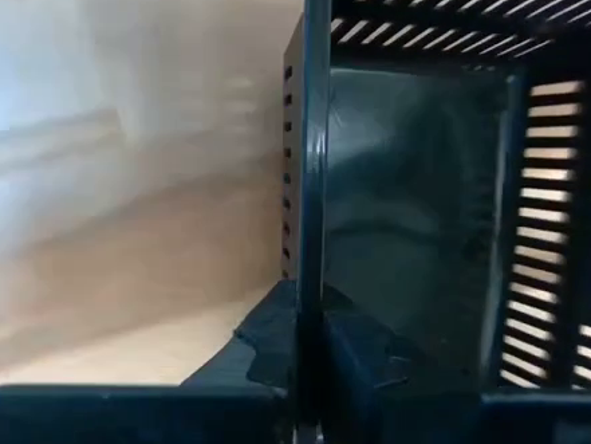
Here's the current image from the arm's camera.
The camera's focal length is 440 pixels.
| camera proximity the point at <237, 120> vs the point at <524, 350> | point at <237, 120> |
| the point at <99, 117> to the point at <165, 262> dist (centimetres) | 5 |
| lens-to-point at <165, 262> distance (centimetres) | 14 |
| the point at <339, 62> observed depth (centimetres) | 14 |
